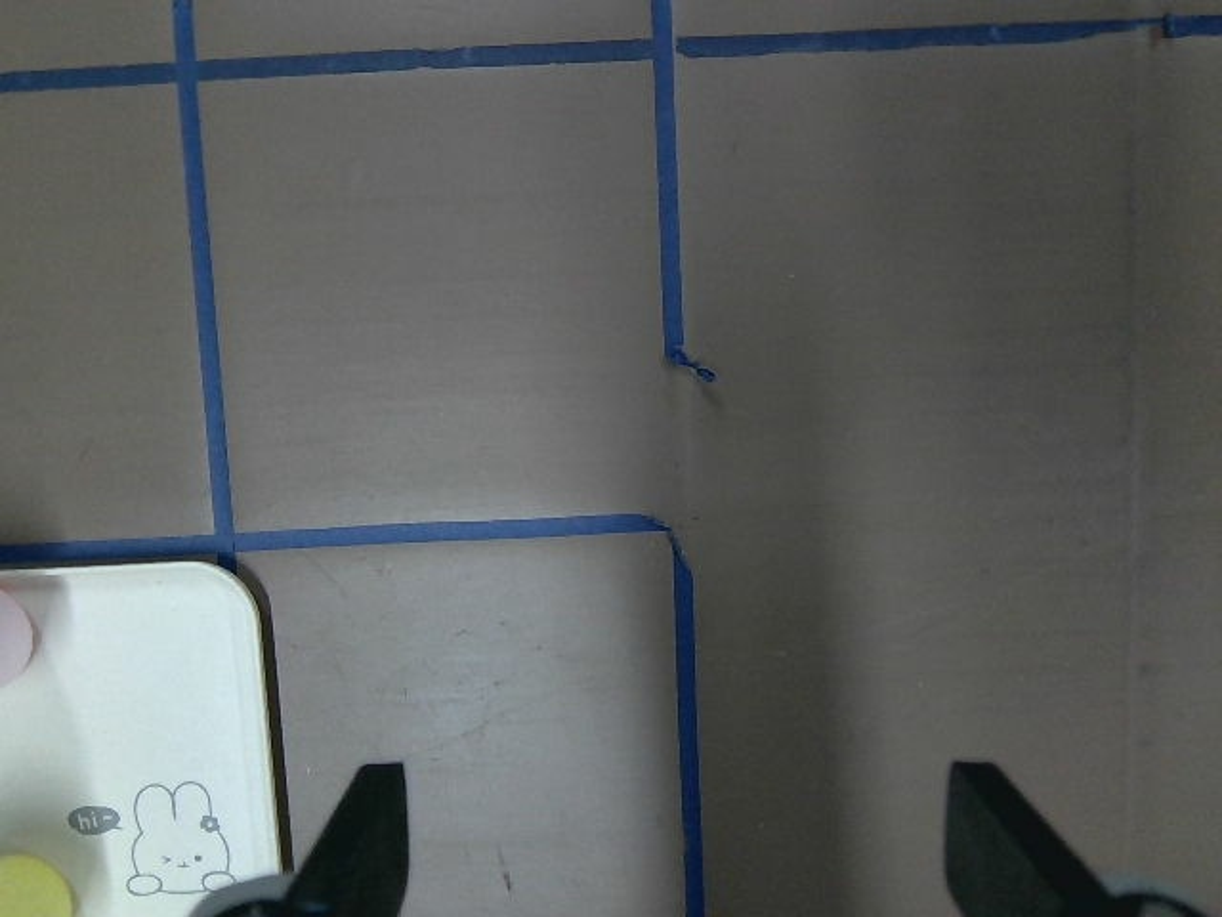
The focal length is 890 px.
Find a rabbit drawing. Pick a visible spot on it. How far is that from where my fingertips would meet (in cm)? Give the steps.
Where the fingertips would meet: pixel (684, 779), depth ≈ 16.0 cm
Rabbit drawing: pixel (180, 851), depth ≈ 47.8 cm
Ahead = object depth − fingertip depth = 47.8 − 16.0 = 31.8 cm
Right of the fingertips ≈ -24.8 cm
Down from the fingertips ≈ 15.3 cm
Total distance = √(ahead² + right² + down²) = √(31.8² + (-24.8)² + 15.3²) = 43.1 cm
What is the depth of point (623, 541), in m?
0.467
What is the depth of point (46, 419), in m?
0.460
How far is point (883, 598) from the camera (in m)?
0.470
